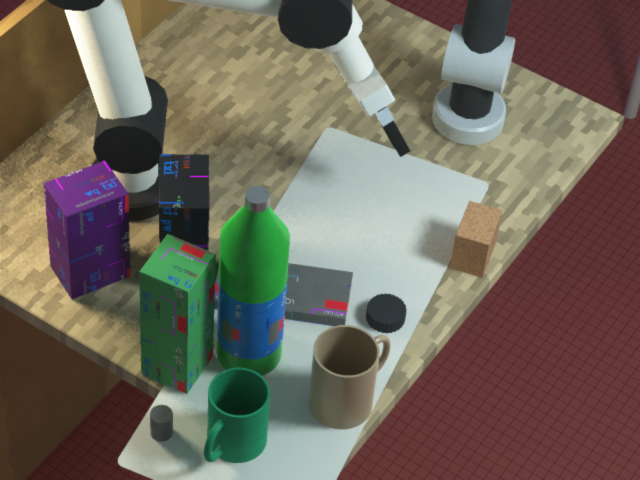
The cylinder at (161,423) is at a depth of 7.5 ft.
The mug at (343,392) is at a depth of 7.5 ft.
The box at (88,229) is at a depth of 7.8 ft.
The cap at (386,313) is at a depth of 8.1 ft.
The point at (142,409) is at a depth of 11.0 ft.
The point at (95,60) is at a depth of 7.8 ft.
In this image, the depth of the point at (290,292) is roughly 8.1 ft.
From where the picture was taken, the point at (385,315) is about 8.1 ft away.
